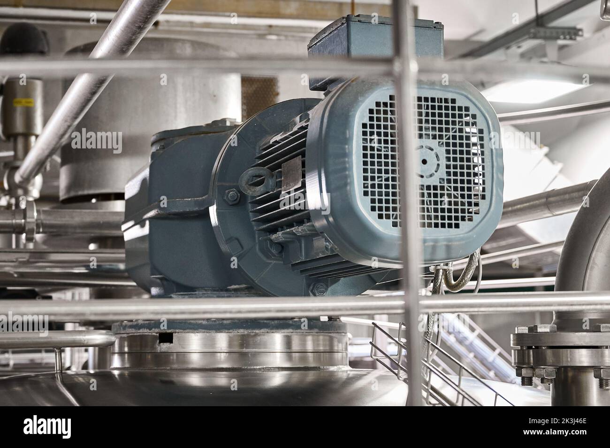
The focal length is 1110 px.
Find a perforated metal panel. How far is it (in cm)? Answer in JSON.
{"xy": [435, 162], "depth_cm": 151.6}
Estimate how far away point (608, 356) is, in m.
1.553
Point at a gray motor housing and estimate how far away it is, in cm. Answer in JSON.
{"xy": [313, 195], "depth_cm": 153.2}
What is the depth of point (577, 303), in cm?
135.4
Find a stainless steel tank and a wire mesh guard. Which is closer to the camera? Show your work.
Stainless steel tank: pixel (144, 116), depth ~ 260.8 cm
Wire mesh guard: pixel (432, 371), depth ~ 191.9 cm
Comparison: 191.9 < 260.8
Closer: wire mesh guard
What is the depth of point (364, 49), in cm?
162.8
